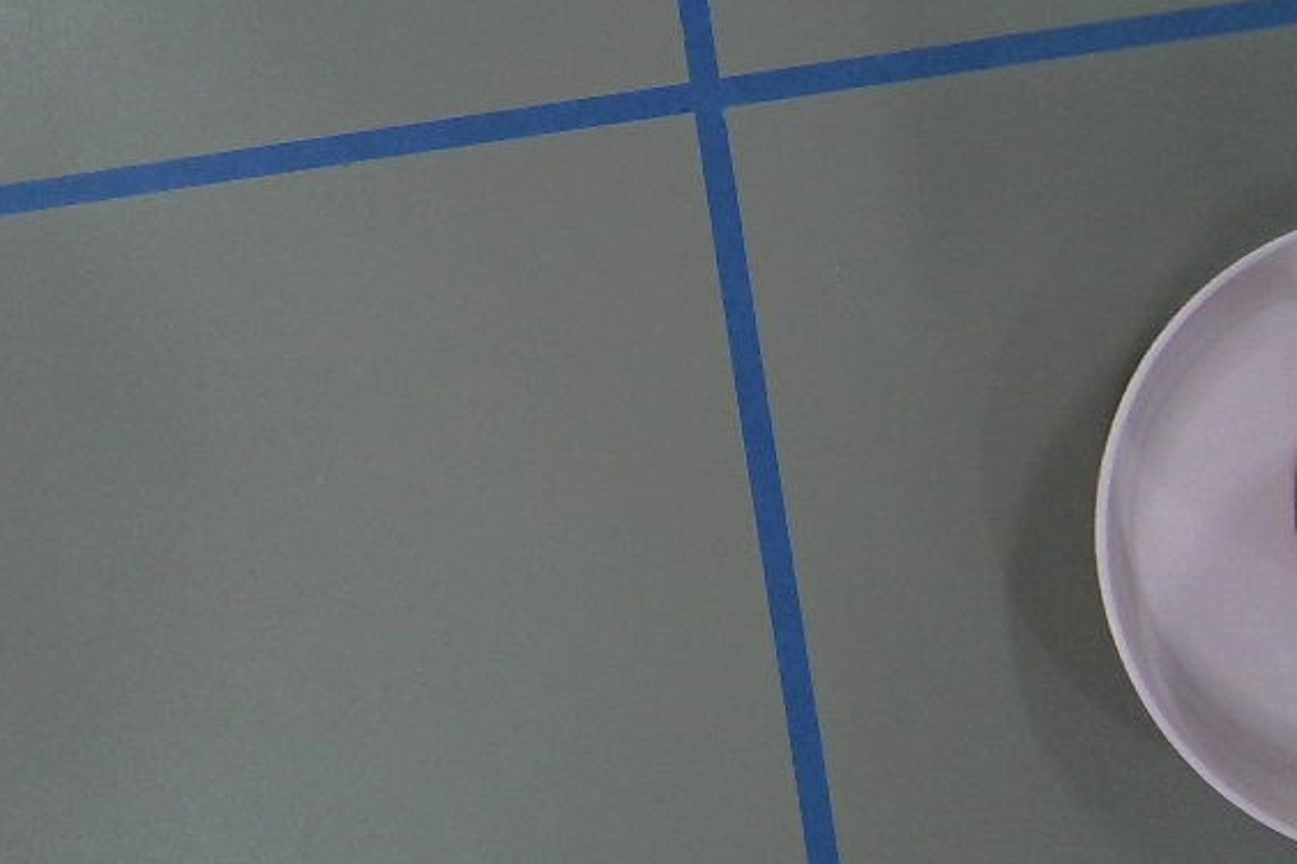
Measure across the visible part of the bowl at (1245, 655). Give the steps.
Real span ≈ 16.1 cm
Edges: (1233, 266), (1233, 802)
Span in pixels = 802 - 266 = 536 px
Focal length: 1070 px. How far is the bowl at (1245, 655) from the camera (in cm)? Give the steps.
Depth = focal length * real span / span in pixels = 1070 * 16.1 / 536 = 32.1 cm
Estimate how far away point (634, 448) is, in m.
0.35
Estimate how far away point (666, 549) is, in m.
0.35
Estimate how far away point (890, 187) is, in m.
0.35
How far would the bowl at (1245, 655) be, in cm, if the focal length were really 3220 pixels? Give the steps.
Depth = focal length * real span / span in pixels = 3220 * 16.1 / 536 = 96.7 cm
